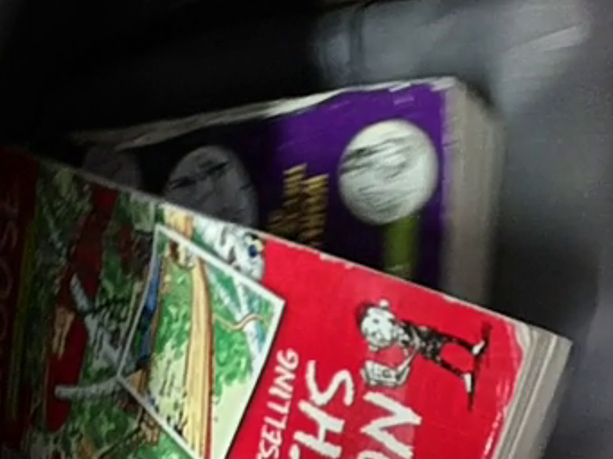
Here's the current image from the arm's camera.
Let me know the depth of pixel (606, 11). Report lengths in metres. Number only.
0.127
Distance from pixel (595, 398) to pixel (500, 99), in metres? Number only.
0.073
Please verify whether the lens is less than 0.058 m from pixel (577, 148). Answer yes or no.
no
